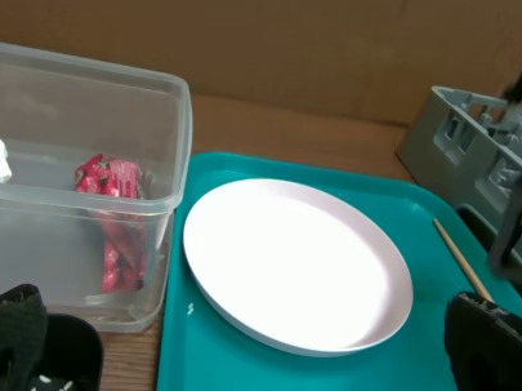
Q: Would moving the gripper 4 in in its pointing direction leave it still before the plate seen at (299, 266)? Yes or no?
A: Yes.
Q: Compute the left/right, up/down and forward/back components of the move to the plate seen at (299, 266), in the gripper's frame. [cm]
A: Right 4.3 cm, down 15.7 cm, forward 19.9 cm.
